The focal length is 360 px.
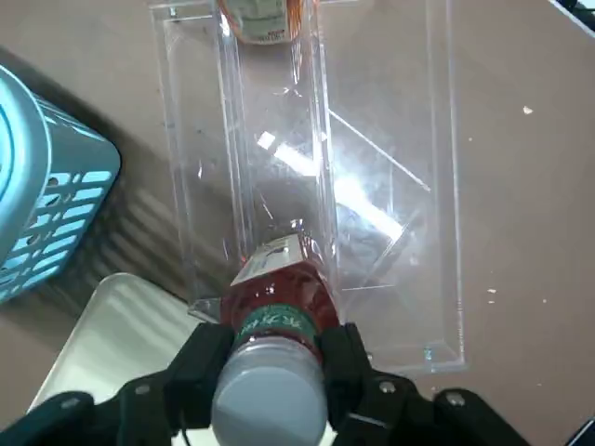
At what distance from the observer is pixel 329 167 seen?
38.4 centimetres

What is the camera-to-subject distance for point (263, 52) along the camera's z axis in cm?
37.0

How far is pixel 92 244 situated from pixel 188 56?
0.753 ft

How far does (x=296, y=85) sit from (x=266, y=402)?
1.095ft

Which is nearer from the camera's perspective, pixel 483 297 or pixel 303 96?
pixel 303 96

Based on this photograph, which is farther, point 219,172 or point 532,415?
point 532,415

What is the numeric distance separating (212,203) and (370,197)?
0.17 metres

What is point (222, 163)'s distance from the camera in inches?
15.11

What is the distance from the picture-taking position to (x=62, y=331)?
40.8cm

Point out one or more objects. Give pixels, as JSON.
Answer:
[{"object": "white-capped bottle", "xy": [280, 301]}]

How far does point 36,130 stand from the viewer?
0.700 feet

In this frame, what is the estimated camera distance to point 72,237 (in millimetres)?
362

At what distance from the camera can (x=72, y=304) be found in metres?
0.41

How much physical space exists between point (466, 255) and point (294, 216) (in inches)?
7.65

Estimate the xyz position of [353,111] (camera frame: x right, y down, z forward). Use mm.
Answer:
(56, -121, 377)

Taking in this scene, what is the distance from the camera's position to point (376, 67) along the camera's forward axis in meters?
0.37

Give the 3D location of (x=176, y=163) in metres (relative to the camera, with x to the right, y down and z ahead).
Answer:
(-0.133, -0.068, 0.384)

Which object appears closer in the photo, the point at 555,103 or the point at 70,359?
the point at 555,103
